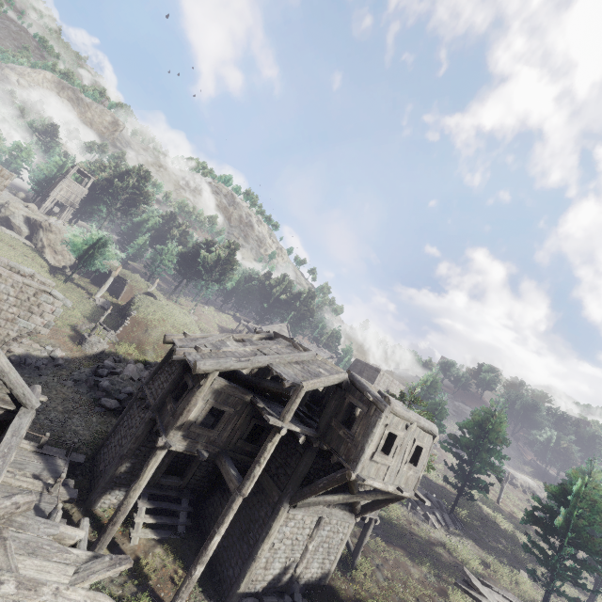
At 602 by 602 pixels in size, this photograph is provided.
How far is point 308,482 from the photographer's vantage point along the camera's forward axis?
42.4 feet

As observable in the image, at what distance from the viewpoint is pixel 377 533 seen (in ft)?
65.8

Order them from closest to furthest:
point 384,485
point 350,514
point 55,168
point 384,485
point 350,514
point 55,168

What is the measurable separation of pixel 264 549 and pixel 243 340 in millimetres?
9471

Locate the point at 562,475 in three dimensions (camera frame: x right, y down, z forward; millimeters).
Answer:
(68237, 45614, 78688)

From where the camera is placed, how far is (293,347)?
16750 millimetres

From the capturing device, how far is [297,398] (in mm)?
11867

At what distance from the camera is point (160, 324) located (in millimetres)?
28797

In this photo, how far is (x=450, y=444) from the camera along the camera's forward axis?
27688 millimetres

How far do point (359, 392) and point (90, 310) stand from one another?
97.2ft

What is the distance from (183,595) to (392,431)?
934cm

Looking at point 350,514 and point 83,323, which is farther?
point 83,323

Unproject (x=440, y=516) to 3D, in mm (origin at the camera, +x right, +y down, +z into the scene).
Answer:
(11805, 18243, 25438)

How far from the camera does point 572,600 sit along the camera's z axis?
56.0ft

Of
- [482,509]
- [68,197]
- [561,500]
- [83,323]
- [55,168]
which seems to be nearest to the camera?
[561,500]

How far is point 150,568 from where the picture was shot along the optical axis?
11.6 m

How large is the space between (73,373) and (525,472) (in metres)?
85.1

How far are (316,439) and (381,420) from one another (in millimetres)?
2885

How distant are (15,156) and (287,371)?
85.7m

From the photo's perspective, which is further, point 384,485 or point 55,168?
point 55,168

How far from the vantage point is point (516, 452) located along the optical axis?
7225cm

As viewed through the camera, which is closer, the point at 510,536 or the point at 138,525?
the point at 138,525

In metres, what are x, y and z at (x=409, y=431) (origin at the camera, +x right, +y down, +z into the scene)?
(4.63, 5.55, 12.83)
